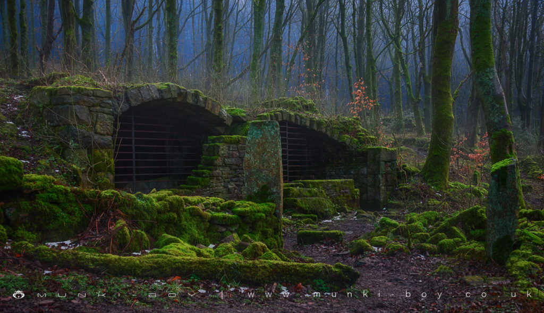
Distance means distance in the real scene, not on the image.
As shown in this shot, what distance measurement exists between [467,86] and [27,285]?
114ft

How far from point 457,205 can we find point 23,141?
9.30 m

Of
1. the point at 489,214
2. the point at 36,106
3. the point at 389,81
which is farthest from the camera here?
the point at 389,81

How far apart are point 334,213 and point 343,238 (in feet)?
8.96

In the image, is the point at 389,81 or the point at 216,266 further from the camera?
the point at 389,81

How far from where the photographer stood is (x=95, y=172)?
6.90 m

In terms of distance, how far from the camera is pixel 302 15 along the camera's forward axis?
76.5ft

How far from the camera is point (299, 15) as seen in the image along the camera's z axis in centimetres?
3356

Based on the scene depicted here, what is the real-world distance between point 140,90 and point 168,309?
6.21m

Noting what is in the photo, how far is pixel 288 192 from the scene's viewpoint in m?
8.75

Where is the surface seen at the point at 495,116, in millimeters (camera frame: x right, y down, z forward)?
(4316, -773, 6629)

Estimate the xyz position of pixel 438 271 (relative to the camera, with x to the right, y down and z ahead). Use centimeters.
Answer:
(212, 147, 438)

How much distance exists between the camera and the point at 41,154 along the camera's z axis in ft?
20.9

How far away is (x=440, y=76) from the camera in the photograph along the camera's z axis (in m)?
10.0

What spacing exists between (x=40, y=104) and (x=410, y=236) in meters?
7.67

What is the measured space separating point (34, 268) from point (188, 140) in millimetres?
7415

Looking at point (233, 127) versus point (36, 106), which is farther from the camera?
point (233, 127)

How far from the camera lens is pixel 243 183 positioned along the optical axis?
374 inches

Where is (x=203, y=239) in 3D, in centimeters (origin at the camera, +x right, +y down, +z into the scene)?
(-99, 120, 497)

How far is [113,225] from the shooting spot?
153 inches

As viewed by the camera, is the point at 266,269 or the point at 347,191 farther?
the point at 347,191

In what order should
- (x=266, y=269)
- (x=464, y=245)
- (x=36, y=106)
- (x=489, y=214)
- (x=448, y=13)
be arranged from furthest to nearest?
1. (x=448, y=13)
2. (x=36, y=106)
3. (x=464, y=245)
4. (x=489, y=214)
5. (x=266, y=269)

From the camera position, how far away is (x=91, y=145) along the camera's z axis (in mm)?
6965
